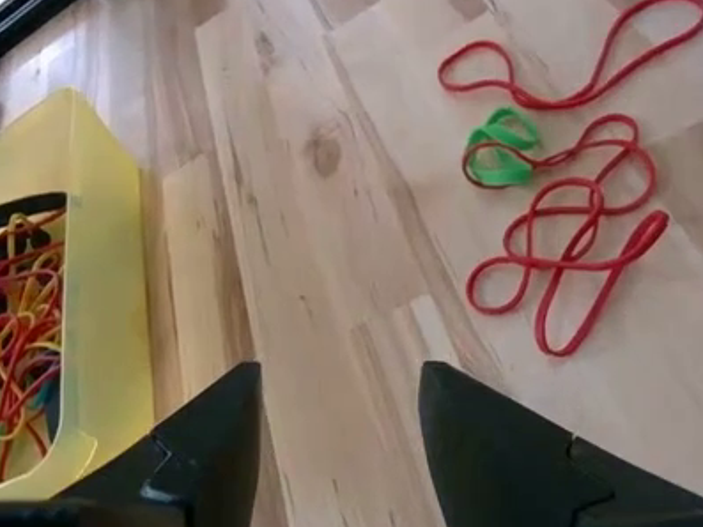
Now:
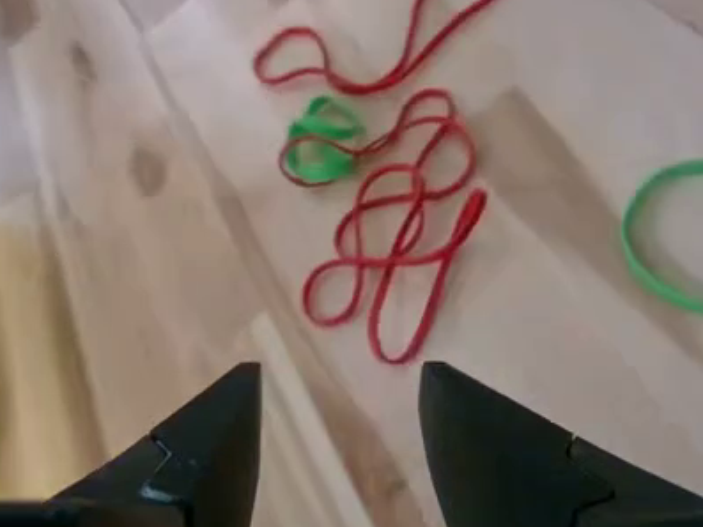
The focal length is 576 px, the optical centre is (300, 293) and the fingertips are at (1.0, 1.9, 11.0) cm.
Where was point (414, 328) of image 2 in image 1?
[577, 327]
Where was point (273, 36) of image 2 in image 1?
[460, 47]
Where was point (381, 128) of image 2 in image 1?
[563, 144]
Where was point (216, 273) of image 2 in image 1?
[382, 253]
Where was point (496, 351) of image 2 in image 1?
[658, 358]
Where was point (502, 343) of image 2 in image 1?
[664, 352]
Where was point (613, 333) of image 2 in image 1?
out of view
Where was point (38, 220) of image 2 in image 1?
[212, 184]
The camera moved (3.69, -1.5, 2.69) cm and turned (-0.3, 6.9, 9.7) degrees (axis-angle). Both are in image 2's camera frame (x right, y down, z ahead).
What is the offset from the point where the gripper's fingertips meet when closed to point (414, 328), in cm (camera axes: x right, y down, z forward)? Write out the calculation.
Same point in image 1: (577, 327)
Lens distortion: small
Corrected for the turn = (577, 327) rotated by (0.3, -6.9, -9.7) degrees = (498, 283)
Disparity in x = 498 - 414 = 84 px
Pixels from centre = 498 - 300 = 198 px
Depth = (focal length × move right - pixels from centre × move ahead) / disparity = (576 × 3.69 - 198 × 2.69) / 84 = (2125.44 - 532.62) / 84 = 1592.82 / 84 = 19.0 cm
Right of the camera = (x - centre x) × depth / focal length = (414 - 300) × 19.0 / 576 = 3.8 cm
Down from the camera = (y - centre y) × depth / focal length = (328 - 293) × 19.0 / 576 = 1.2 cm
Offset = (right, down, depth) - fingertips = (3.8, 1.2, 19.0) - (1.0, 1.9, 11.0) = (2.8, -0.7, 8.0) cm
Would the fingertips close on that exact spot? no
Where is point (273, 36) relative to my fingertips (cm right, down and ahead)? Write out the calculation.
Same point in image 1: (460, 47)
Lens distortion: small
Corrected for the turn = (460, 47) rotated by (0.3, -6.9, -9.7) degrees = (345, 31)
Disparity in x = 345 - 273 = 72 px
Pixels from centre = 345 - 300 = 45 px
Depth = (focal length × move right - pixels from centre × move ahead) / disparity = (576 × 3.69 - 45 × 2.69) / 72 = (2125.44 - 121.05) / 72 = 2004.39 / 72 = 27.8 cm
Right of the camera ≈ -1.3 cm
Down from the camera ≈ -12.6 cm
Offset = (right, down, depth) - fingertips = (-1.3, -12.6, 27.8) - (1.0, 1.9, 11.0) = (-2.3, -14.5, 16.8) cm
Would the fingertips close on that exact spot? no
